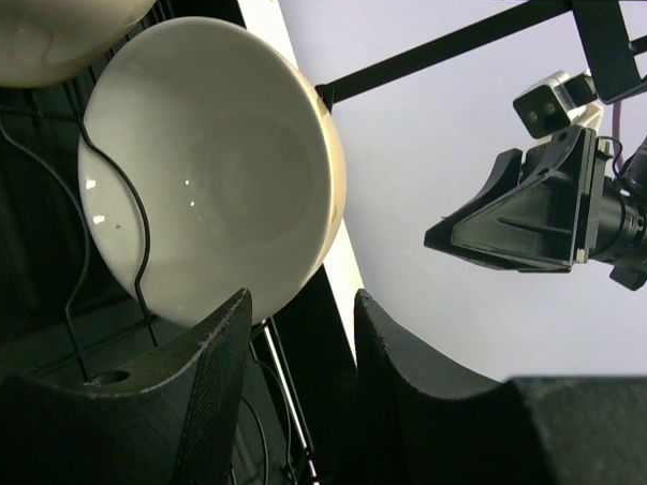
<question>Operator question: is the dish rack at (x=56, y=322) on the right of the gripper? Write 1 for yes and 0 for no.</question>
<answer>0</answer>
<question>how far forward along the gripper's axis is the bowl at (x=223, y=140) relative to the finger tips</question>
<answer>I'd say 8.1 cm.</answer>
<question>Am I to the right of the bowl at (x=223, y=140), meaning I should slide left? Write 1 for yes and 0 for no.</question>
<answer>1</answer>
